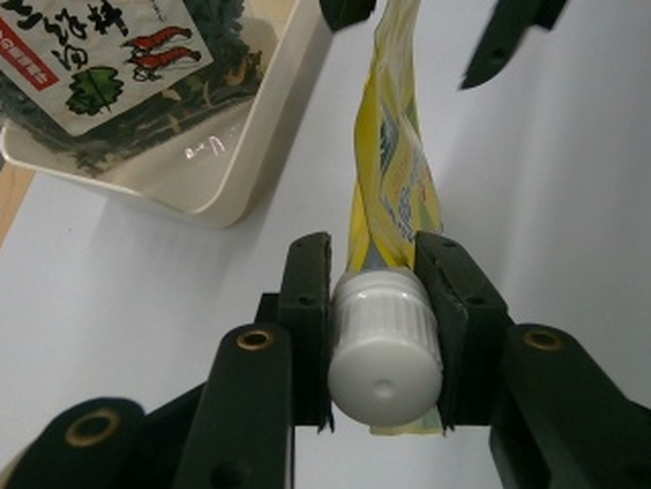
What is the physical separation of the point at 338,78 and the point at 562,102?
0.514 feet

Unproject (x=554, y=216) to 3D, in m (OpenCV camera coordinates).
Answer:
(0.140, -0.017, 0.269)

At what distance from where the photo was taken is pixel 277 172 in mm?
327

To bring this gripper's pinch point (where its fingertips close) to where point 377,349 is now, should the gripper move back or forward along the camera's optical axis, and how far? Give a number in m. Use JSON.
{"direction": "back", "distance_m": 0.034}

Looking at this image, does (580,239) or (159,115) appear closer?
(580,239)

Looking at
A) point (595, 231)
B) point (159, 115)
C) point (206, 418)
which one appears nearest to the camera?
point (206, 418)

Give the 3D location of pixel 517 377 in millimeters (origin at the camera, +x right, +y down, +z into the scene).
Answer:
(29, 20, 67)

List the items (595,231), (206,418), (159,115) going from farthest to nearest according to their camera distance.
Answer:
(159,115), (595,231), (206,418)

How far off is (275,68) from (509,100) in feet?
0.52

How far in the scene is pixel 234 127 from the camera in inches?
13.41

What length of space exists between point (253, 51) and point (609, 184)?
0.24 m

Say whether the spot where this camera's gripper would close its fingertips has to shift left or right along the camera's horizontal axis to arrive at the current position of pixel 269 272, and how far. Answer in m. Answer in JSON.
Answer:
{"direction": "left", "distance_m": 0.048}

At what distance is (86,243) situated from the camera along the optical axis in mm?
353

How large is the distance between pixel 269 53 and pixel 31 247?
0.834ft

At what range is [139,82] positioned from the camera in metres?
0.27

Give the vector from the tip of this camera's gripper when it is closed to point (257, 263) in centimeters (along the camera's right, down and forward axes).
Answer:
(-5.8, 0.6, 19.7)

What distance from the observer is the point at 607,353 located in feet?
0.80

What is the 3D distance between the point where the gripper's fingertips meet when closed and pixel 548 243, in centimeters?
19.7

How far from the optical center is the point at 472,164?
291 millimetres

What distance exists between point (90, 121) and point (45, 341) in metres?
0.18

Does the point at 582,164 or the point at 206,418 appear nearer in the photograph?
the point at 206,418

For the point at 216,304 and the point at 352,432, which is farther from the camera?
the point at 216,304

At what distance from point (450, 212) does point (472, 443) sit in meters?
0.14

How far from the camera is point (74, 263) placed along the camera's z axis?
1.152 feet

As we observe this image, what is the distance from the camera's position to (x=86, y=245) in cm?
35.3

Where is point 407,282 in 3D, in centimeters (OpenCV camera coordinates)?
(1.7, 0.8, 9.4)

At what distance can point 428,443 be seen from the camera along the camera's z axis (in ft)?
0.83
